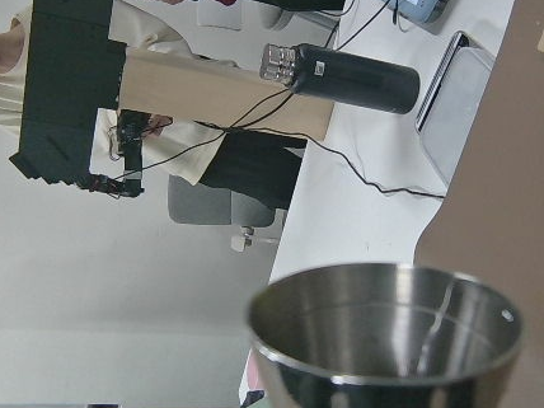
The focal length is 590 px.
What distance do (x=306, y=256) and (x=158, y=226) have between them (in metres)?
1.513

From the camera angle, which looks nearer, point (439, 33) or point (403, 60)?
point (439, 33)

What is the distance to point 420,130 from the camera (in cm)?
77.8

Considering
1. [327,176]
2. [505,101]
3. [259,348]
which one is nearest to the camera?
[259,348]

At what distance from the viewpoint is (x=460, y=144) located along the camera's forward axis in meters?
0.658

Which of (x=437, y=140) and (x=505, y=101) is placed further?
(x=437, y=140)

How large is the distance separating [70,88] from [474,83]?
689mm

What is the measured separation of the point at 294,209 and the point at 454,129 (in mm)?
649

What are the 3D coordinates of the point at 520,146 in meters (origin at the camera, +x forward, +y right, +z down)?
(0.465, 0.202, -0.046)

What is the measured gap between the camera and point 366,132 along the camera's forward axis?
988 millimetres

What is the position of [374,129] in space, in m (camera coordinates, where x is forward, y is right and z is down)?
(0.963, 0.169, -0.124)

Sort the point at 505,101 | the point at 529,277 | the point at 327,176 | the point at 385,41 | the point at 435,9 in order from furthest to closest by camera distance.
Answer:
the point at 327,176
the point at 385,41
the point at 435,9
the point at 505,101
the point at 529,277

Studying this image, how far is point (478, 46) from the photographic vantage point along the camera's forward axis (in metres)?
0.676

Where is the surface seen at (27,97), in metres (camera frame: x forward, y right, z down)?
(1.021, -0.409, -0.180)

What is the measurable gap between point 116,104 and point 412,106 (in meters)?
0.524

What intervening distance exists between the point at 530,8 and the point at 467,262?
22.3cm

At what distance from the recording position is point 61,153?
107.8 cm

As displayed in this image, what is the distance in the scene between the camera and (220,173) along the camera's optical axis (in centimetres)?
166.8

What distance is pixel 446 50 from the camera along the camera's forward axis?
73.1cm

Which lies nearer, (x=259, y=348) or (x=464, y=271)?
(x=259, y=348)

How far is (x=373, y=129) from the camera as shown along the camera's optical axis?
3.177 feet

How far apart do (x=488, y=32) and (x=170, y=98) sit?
585 mm

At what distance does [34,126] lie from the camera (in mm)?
1046
